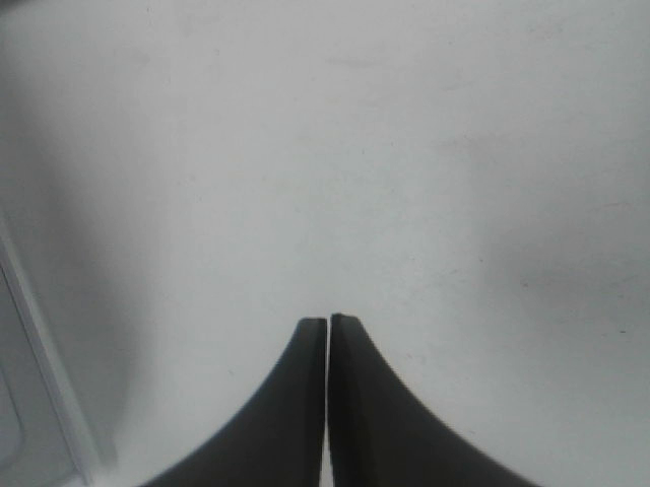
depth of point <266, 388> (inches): 3
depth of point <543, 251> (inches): 8
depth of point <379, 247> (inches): 9
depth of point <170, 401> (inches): 11
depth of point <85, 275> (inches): 12
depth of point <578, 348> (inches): 7
